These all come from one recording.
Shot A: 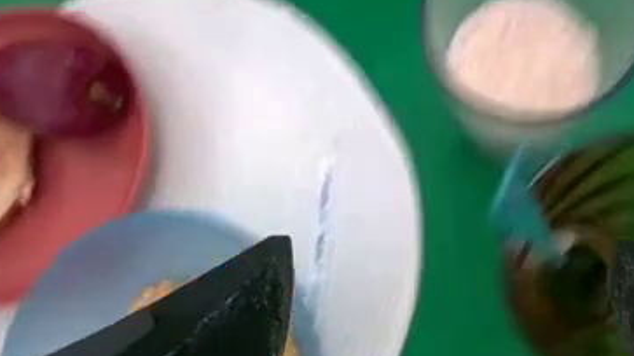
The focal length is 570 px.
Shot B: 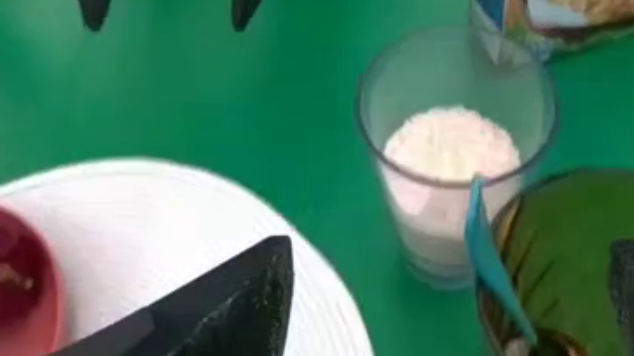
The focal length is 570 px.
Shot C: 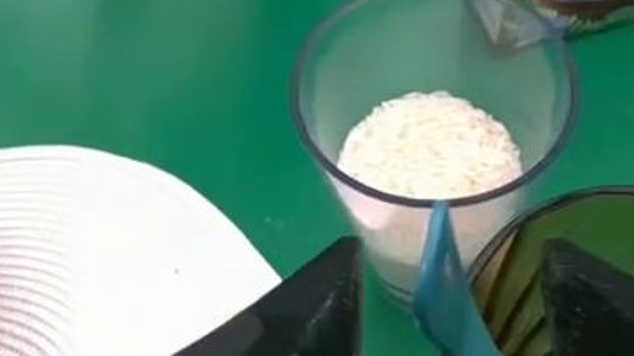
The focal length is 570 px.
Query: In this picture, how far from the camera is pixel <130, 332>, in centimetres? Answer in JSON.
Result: {"value_cm": 30.4}
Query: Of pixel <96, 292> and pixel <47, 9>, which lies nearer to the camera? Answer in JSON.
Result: {"value": "pixel <96, 292>"}
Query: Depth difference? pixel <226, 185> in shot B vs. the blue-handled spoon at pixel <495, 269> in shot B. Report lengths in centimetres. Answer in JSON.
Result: {"value_cm": 23.2}
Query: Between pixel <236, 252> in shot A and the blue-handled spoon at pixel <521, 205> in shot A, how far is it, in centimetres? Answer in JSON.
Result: {"value_cm": 19.7}
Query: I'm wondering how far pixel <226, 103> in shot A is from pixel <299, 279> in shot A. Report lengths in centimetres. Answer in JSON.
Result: {"value_cm": 13.2}
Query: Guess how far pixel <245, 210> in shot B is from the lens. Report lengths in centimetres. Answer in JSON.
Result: {"value_cm": 40.1}
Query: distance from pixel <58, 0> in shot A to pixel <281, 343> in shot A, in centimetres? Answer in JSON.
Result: {"value_cm": 42.8}
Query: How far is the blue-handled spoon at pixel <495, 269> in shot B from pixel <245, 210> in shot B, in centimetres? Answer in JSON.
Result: {"value_cm": 24.3}
